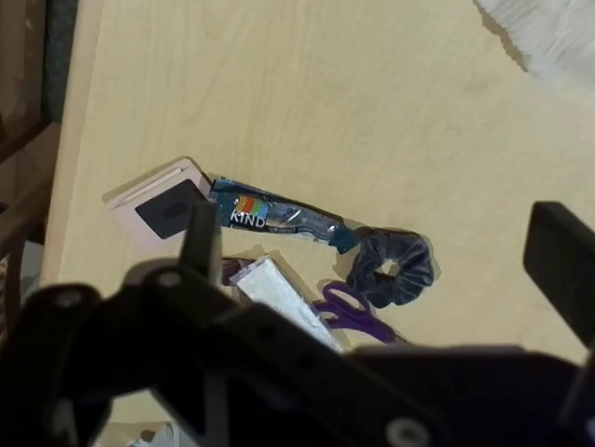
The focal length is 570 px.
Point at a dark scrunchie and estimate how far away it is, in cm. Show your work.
Location: (386, 244)
Edge pixels: (357, 255), (431, 284)
Size in pixels = sqrt((431 - 357)^2 + (284 - 255)^2) = 79 px
Actual size: about 8.7 cm
Depth = focal length * actual size / size in pixels = 570 * 8.7 / 79 = 62.8 cm
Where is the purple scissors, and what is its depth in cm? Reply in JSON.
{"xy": [345, 316], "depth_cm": 67.3}
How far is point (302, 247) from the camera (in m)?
0.63
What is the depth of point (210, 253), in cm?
12.7
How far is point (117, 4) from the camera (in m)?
0.51
